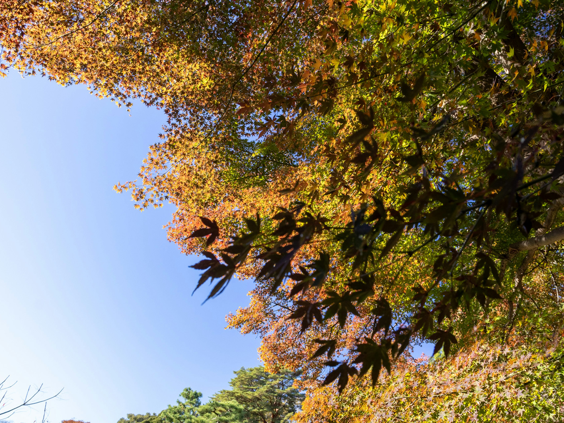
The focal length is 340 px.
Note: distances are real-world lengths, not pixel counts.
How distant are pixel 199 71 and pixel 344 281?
5864 millimetres

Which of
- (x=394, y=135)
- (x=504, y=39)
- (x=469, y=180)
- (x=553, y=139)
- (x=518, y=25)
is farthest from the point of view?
(x=518, y=25)

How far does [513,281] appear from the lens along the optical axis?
8258mm

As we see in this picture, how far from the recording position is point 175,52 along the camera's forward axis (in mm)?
7926

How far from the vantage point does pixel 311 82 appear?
2.63 metres

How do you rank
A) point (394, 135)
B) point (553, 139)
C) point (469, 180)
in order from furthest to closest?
point (469, 180) → point (394, 135) → point (553, 139)

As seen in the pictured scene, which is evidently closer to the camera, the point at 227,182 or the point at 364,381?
the point at 364,381

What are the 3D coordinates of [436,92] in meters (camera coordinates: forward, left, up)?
(3.56, -1.63, 1.25)

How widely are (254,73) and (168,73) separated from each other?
8.15 feet

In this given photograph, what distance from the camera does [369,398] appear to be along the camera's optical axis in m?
5.17

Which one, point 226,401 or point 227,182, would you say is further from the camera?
point 226,401

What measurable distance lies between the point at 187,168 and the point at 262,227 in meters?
3.06

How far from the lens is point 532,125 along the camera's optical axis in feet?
3.46

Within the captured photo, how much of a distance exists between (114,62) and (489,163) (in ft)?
28.9

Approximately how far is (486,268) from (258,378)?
2499 cm

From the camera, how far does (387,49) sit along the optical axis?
305cm

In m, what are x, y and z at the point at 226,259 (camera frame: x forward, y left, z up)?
(1.25, 0.21, -0.18)

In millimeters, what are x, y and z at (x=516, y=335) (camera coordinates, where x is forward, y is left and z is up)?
(5885, -4081, -2154)

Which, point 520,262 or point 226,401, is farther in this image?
point 226,401

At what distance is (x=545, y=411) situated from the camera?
179 inches

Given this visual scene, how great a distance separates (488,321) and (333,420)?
3420 millimetres

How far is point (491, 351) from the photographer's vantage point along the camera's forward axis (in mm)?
5216

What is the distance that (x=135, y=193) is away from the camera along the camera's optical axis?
8.13m
